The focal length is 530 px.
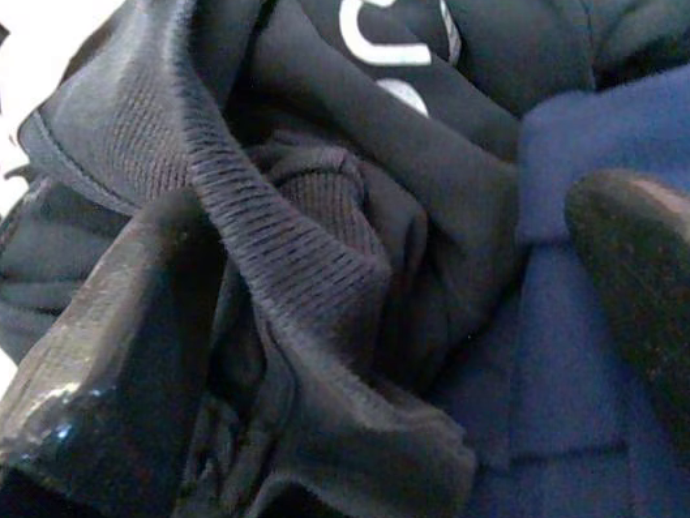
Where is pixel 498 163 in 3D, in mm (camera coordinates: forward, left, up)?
(115, -34, 21)

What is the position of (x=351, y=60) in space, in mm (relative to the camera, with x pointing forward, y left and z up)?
(127, -2, 48)

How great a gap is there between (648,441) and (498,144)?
6.8 centimetres

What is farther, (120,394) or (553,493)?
(553,493)

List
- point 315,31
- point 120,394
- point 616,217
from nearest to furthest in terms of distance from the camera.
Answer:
1. point 120,394
2. point 616,217
3. point 315,31

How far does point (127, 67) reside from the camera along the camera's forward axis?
9.7 cm

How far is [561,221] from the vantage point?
107mm

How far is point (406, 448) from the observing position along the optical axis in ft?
0.300

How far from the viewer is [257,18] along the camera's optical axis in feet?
0.350

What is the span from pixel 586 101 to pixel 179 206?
93mm

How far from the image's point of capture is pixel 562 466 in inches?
3.69

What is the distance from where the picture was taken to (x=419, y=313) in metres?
0.113

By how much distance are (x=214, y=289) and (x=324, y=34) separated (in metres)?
0.073

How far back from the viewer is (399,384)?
11.2 centimetres

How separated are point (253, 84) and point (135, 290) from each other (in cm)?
6.0

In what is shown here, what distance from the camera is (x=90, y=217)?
120mm

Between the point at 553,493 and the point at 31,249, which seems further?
the point at 31,249

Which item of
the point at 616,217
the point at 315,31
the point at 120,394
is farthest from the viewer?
the point at 315,31

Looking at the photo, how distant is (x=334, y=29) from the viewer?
12.7 centimetres

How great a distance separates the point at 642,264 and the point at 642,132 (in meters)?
0.043

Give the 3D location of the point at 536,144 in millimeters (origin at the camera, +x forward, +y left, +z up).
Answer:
(116, -43, 26)

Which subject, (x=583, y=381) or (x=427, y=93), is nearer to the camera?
(x=583, y=381)

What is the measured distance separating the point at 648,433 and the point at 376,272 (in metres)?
0.051
